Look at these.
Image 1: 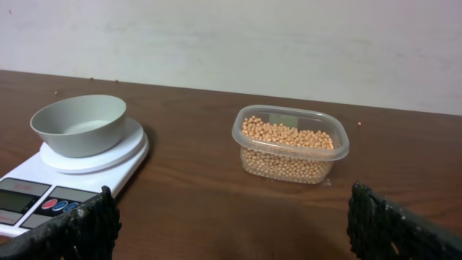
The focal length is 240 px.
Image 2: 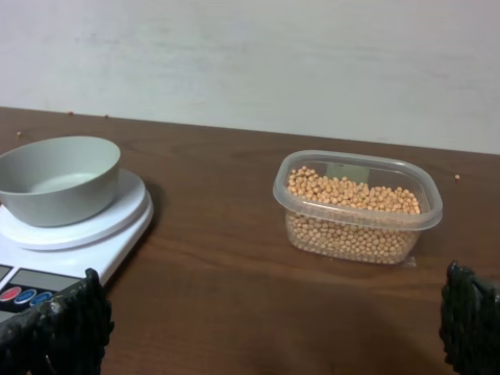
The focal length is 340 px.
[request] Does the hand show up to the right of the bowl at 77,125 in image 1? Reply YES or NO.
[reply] YES
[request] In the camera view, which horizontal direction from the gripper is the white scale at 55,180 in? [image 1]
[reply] Left
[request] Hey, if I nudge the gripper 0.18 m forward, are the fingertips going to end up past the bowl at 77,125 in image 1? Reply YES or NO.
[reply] NO
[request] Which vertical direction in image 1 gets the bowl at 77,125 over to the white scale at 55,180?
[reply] Down
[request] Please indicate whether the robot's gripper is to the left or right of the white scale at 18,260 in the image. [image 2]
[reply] Right
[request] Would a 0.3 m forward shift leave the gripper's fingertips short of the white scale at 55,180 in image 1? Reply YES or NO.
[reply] NO
